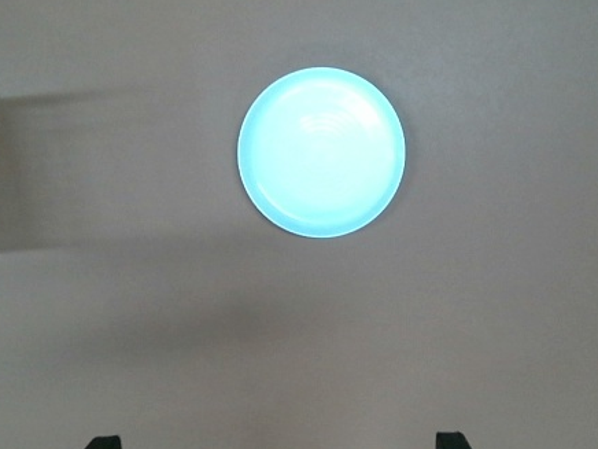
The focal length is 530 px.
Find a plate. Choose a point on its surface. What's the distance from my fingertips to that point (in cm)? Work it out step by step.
Where the fingertips would meet: pixel (279, 444), depth: about 16.4 cm
Plate: pixel (324, 151), depth: about 59.8 cm
Forward = object depth - fingertip depth = 59.8 - 16.4 = 43.4 cm
Right of the fingertips: about 2.2 cm
Down from the fingertips: about -17.1 cm
Straight-line distance = sqrt(forward^2 + right^2 + down^2) = sqrt(43.4^2 + 2.2^2 + (-17.1)^2) = 46.7 cm
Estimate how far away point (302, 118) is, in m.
0.590
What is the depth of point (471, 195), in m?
0.612
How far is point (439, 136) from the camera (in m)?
0.600
